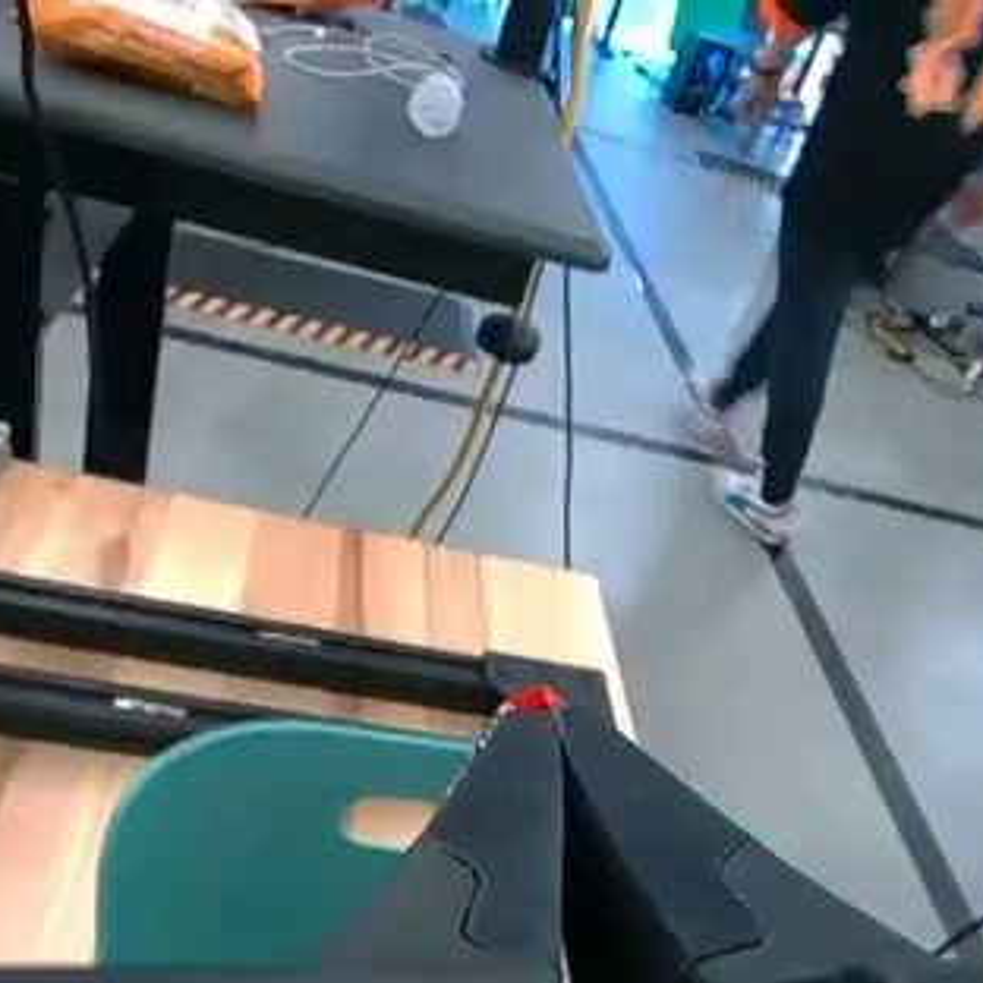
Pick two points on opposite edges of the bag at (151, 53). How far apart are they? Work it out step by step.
Real size ≈ 11.9 cm
Edges: (55, 53), (259, 53)
Apparent size = 259 − 55 = 204 px
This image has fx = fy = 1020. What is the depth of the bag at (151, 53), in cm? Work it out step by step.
Distance = focal length × real size / apparent size = 1020 × 11.9 / 204 = 59.5 cm
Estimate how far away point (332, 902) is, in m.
0.307
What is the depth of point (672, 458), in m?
2.665
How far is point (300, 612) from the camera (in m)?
0.501
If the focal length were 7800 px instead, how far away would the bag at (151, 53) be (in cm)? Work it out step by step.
Distance = focal length × real size / apparent size = 7800 × 11.9 / 204 = 455.0 cm
